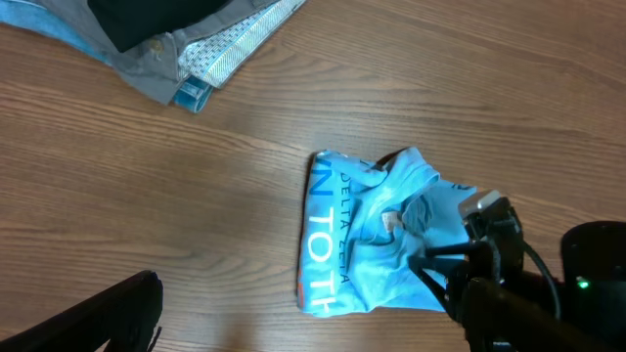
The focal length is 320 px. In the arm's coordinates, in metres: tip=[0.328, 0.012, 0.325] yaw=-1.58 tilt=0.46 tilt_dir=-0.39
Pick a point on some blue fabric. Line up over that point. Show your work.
Blue fabric: pixel (381, 211)
Spot straight below the gripper: (267, 194)
Offset right in the picture: about 0.147 m
Offset up in the picture: about -0.022 m
Picture right, in the arm's axes = (cos(yaw), sin(yaw)) = (cos(-1.58), sin(-1.58)) = (-0.009, -1.000)
Picture up, in the arm's axes = (-sin(yaw), cos(yaw)) = (1.000, -0.009)
Move = offset right * picture right + offset up * picture up = 0.147 * (-0.009, -1.000) + (-0.022) * (1.000, -0.009) = (-0.023, -0.147) m
Goal = tip + move = (0.328, 0.012) + (-0.023, -0.147) = (0.305, -0.135) m
Distance to move = sqrt((-0.023)^2 + (-0.147)^2) = 0.149 m
Already lined up (within 0.02 m)? 0.149 >= 0.02, so no
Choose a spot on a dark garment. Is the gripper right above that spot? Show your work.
Dark garment: pixel (133, 20)
Spot straight below the gripper: (267, 194)
Offset right in the picture: about -0.124 m
Offset up in the picture: about 0.165 m
Picture right, in the arm's axes = (cos(yaw), sin(yaw)) = (cos(-1.58), sin(-1.58)) = (-0.009, -1.000)
Picture up, in the arm's axes = (-sin(yaw), cos(yaw)) = (1.000, -0.009)
Move = offset right * picture right + offset up * picture up = -0.124 * (-0.009, -1.000) + 0.165 * (1.000, -0.009) = (0.166, 0.123) m
Goal = tip + move = (0.328, 0.012) + (0.166, 0.123) = (0.494, 0.135) m
Distance to move = sqrt(0.166^2 + 0.123^2) = 0.207 m
Lined up (within 0.02 m)? 0.207 >= 0.02, so no
